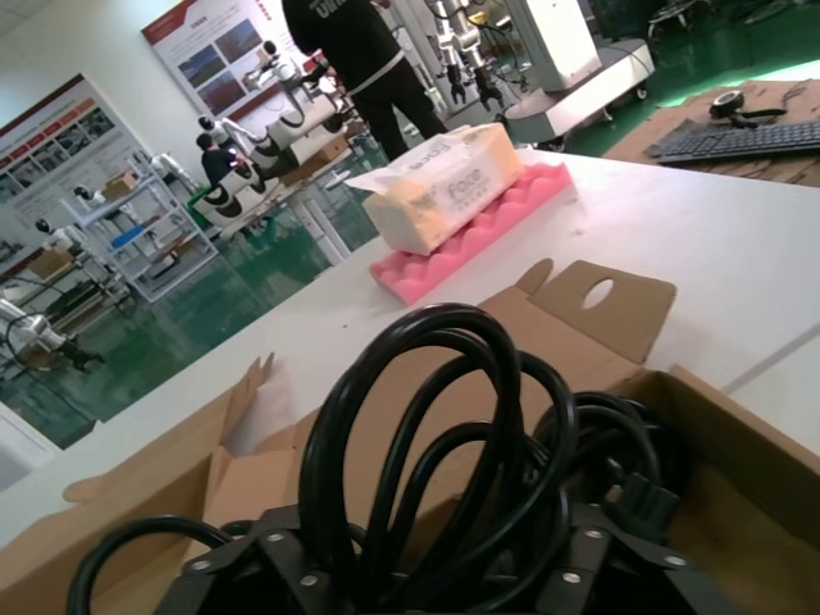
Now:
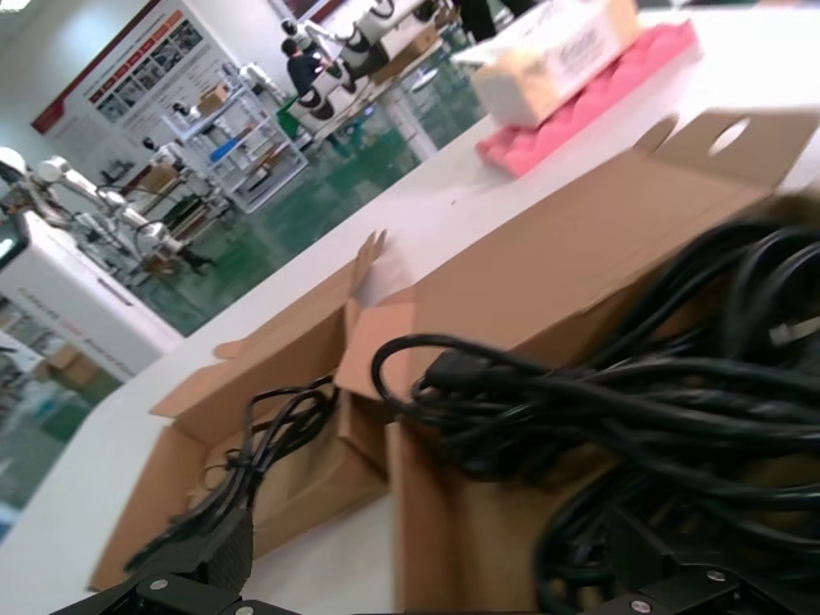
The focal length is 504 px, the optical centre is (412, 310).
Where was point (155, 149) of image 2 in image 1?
[50, 232]
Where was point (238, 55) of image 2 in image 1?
[151, 144]
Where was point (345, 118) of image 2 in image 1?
[253, 217]
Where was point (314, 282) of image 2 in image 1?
[194, 406]
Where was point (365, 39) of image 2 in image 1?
[275, 144]
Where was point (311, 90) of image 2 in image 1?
[219, 187]
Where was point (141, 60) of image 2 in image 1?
[43, 143]
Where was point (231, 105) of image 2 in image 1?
[139, 193]
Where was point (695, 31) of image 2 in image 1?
[569, 173]
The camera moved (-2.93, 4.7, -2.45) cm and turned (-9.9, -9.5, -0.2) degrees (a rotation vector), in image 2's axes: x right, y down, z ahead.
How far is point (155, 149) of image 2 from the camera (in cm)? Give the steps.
In image 1: (50, 232)
Lens distortion: small
Without the rotation = (50, 232) rotated by (9.9, 9.5, 0.2) degrees = (153, 151)
Shift in x = 153 - 155 = -2 px, too small to triangulate
Depth ≈ 615.9 cm
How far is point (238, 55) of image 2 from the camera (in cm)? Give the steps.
In image 1: (151, 144)
Lens distortion: small
Without the rotation = (151, 144) rotated by (9.9, 9.5, 0.2) degrees = (236, 56)
Shift in x = 236 - 238 = -2 px, too small to triangulate
Depth ≈ 592.3 cm
